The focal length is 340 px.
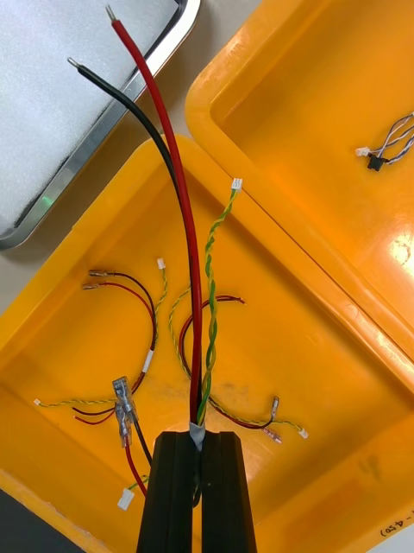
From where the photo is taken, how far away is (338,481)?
320 millimetres

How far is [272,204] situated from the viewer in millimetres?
210

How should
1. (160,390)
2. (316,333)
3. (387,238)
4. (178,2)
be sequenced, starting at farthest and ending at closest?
(160,390) → (316,333) → (387,238) → (178,2)

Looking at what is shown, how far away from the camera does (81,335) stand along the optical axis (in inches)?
12.18

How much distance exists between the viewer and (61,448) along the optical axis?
32.7cm

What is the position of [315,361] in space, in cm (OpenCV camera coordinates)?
(10.3, 7.6, 30.4)

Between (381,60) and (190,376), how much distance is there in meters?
0.292

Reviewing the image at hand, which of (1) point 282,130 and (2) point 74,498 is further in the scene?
(2) point 74,498

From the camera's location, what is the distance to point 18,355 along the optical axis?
1.047ft

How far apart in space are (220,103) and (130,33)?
9.9cm

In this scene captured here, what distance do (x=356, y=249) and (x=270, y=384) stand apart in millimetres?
141

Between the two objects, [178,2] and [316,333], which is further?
[316,333]

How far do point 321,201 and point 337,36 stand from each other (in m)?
0.116

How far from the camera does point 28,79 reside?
252 millimetres

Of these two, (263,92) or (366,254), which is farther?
(366,254)

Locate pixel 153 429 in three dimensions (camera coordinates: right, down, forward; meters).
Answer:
(-0.045, 0.150, 0.331)

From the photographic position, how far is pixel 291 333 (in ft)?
0.977

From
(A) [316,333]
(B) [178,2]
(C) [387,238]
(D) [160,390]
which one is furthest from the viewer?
(D) [160,390]

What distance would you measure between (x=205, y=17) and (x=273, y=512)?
0.451m

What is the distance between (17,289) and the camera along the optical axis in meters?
0.307

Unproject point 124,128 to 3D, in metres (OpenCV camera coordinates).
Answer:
(-0.059, -0.116, 0.267)

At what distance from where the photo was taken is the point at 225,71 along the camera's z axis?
0.628ft

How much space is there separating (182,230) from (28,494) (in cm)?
25.3
